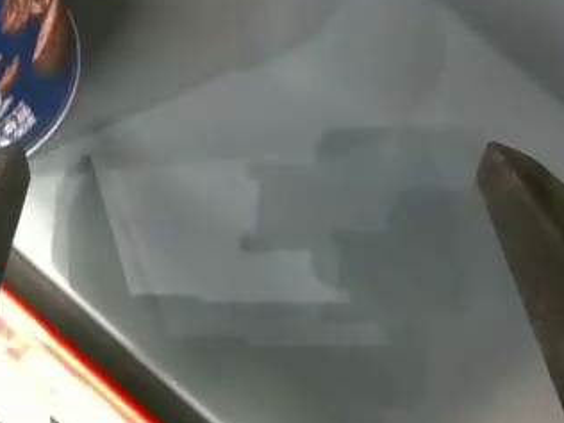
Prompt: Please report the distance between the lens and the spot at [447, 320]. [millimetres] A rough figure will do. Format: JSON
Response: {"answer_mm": 176}

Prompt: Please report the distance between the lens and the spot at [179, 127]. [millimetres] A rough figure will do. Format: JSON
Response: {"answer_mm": 167}

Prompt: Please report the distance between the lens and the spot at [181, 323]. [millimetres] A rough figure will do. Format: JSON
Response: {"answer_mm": 156}

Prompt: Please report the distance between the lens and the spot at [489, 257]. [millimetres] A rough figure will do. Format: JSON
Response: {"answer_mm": 182}

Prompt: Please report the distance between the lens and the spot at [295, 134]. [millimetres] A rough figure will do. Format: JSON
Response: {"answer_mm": 175}

